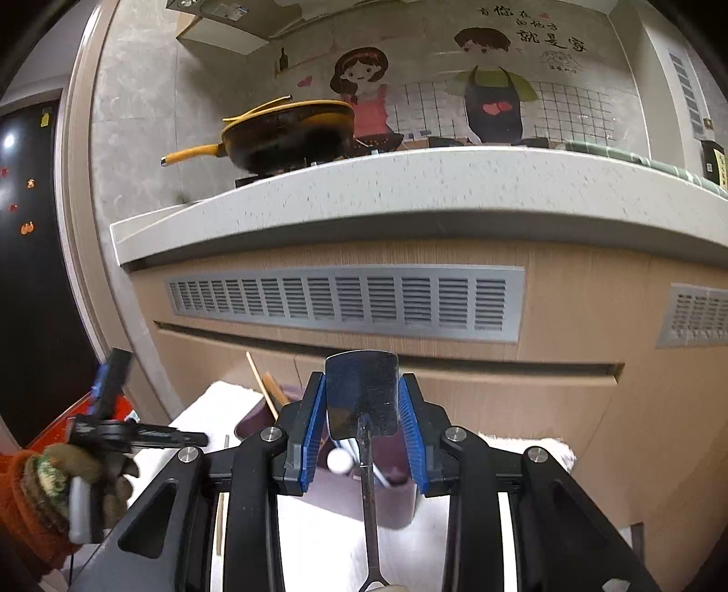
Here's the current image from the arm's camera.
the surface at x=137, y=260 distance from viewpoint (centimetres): 48.5
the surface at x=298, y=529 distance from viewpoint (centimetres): 23.2
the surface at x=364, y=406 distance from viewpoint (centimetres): 11.4
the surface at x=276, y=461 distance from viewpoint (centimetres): 7.0
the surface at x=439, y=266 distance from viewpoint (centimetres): 26.2
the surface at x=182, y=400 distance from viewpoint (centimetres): 67.1
